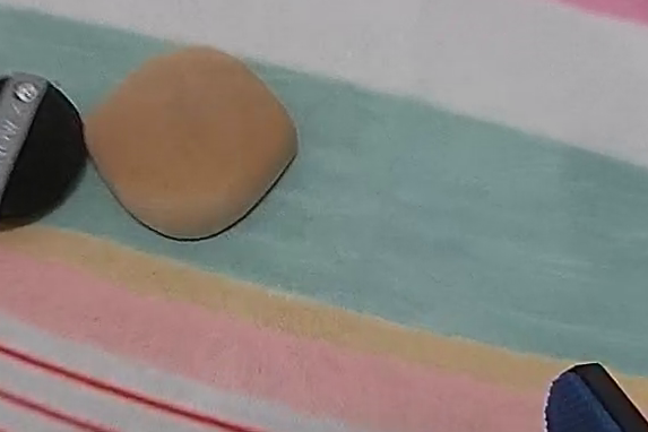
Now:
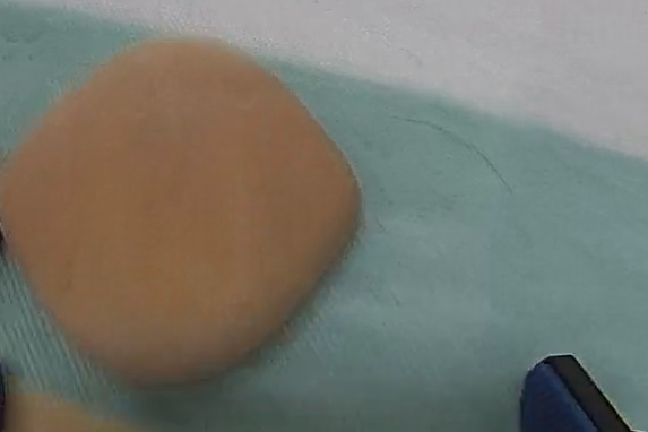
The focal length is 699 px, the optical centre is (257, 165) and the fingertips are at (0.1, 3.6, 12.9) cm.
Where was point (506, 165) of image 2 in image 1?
[392, 123]
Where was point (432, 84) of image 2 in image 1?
[351, 75]
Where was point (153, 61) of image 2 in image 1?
[177, 62]
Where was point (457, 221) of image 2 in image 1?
[357, 153]
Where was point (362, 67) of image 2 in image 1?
[304, 66]
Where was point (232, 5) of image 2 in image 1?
[224, 28]
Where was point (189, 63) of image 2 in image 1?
[199, 64]
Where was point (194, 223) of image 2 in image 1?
[203, 148]
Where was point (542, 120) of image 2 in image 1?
[422, 97]
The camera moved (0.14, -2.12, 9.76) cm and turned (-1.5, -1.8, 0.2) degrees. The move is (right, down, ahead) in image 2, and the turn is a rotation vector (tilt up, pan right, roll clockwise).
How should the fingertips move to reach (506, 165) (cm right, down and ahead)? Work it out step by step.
Same point in image 1: (392, 123)
Lens distortion: too large to triangulate
Depth ≈ 14.2 cm
Right of the camera ≈ 5.3 cm
Down from the camera ≈ 0.0 cm
From the fingertips = (right, down, depth) − fingertips = (5.3, 0.0, 14.2) − (0.1, 3.6, 12.9) = (5.2, -3.6, 1.3) cm
Would closing now pinch that exact spot? no
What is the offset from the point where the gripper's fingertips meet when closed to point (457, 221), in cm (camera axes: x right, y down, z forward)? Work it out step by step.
Same point in image 1: (357, 153)
Lens distortion: small
Corrected for the turn = (357, 153) rotated by (1.5, 1.8, -0.2) degrees = (380, 134)
Parallax in y = 134 − 221 = -87 px
Pixels from centre = 134 − 165 = -31 px
Depth = (focal length × move down − pixels from centre × move ahead) / parallax = (699 × (-2.12) − (-31) × 9.76) / (-87) = (-1481.88 − (-302.56)) / (-87) = -1179.32 / (-87) = 13.6 cm
Right of the camera = (x − centre x) × depth / focal length = (457 − 257) × 13.6 / 699 = 3.9 cm
Down from the camera = (y − centre y) × depth / focal length = (221 − 165) × 13.6 / 699 = 1.1 cm
From the fingertips = (right, down, depth) − fingertips = (3.9, 1.1, 13.6) − (0.1, 3.6, 12.9) = (3.8, -2.5, 0.7) cm
Would closing now pinch that exact spot? no
